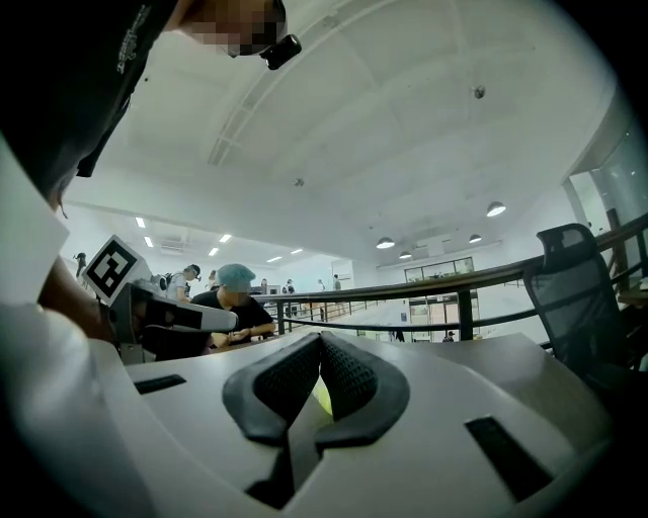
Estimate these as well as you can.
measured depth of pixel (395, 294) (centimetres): 76
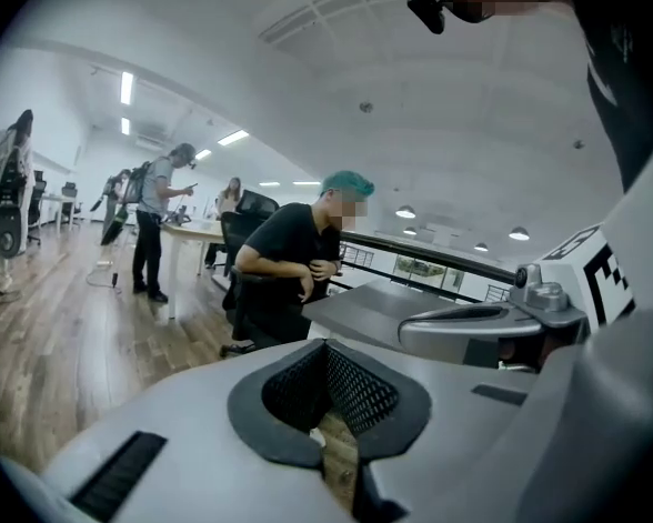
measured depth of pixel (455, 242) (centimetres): 595
